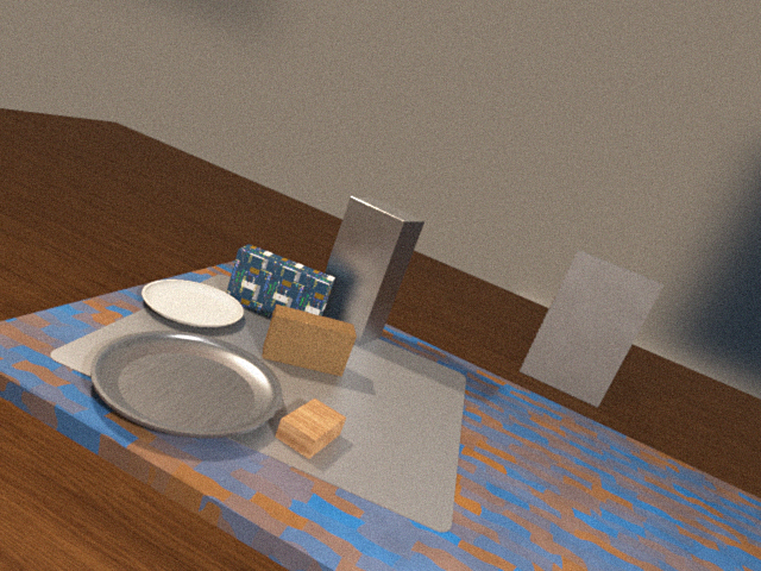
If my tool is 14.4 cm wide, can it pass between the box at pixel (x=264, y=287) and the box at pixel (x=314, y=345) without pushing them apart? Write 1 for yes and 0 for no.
0
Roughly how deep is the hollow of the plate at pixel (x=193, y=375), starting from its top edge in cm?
1.6
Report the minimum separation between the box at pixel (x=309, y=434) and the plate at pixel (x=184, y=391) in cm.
1.2
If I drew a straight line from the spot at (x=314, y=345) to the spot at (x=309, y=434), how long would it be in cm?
19.1
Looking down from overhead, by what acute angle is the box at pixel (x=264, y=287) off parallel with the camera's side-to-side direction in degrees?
9
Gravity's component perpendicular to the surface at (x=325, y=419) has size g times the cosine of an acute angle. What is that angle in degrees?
0
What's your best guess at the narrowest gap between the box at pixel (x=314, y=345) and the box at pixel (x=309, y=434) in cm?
11.4
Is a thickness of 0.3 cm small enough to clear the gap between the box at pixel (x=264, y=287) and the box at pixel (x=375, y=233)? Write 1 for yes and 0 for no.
1
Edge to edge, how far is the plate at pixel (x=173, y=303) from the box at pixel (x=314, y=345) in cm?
5.4
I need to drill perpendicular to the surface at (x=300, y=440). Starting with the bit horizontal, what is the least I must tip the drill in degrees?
0
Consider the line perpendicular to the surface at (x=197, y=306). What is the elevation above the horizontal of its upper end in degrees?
90
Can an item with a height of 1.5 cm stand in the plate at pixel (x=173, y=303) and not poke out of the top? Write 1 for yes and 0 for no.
0
